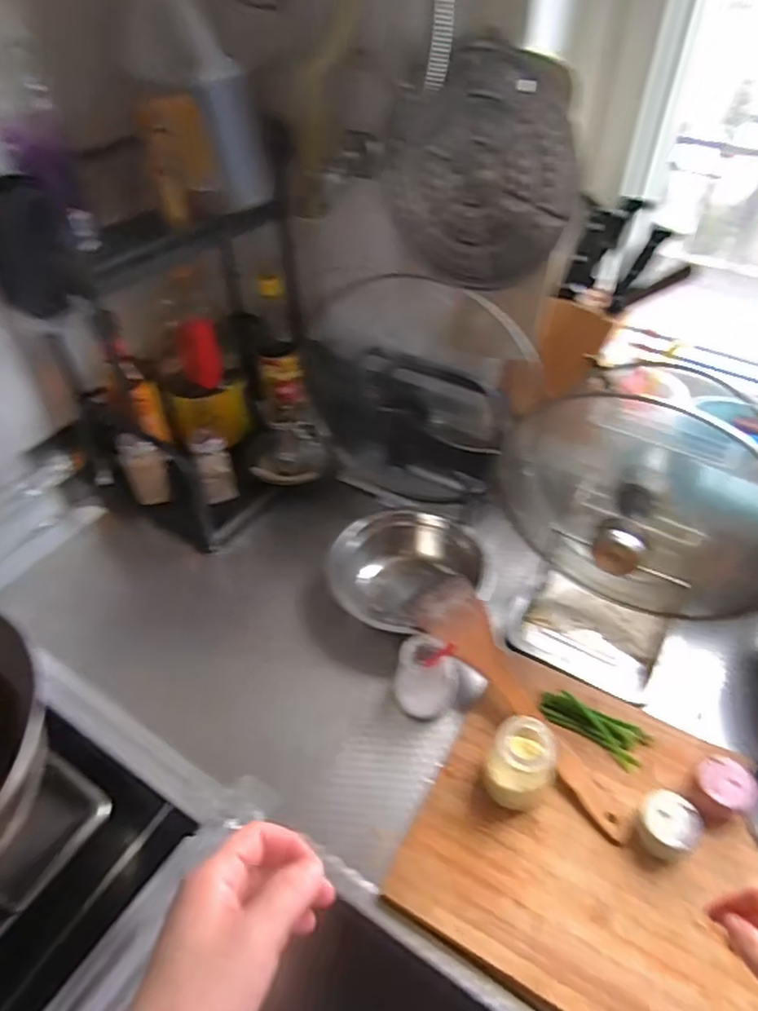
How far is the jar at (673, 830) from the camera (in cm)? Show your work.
Endpoints: (669, 790), (669, 862)
Physical span ≈ 6.8 cm
Span in pixels = 862 - 790 = 72 px
Focal length ≈ 650 px
Distance from the camera = focal length · physical span / span in pixels = 650 · 6.8 / 72 = 61.4 cm
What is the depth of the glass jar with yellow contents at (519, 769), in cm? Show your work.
Endpoints: (519, 715), (519, 812)
Physical span ≈ 9.3 cm
Span in pixels = 812 - 715 = 97 px
Distance from the camera = focal length · physical span / span in pixels = 650 · 9.3 / 97 = 62.3 cm
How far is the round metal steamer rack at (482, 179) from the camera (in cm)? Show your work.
Endpoints: (481, 35), (481, 291)
Physical span ≈ 29.3 cm
Span in pixels = 291 - 35 = 256 px
Distance from the camera = focal length · physical span / span in pixels = 650 · 29.3 / 256 = 74.4 cm
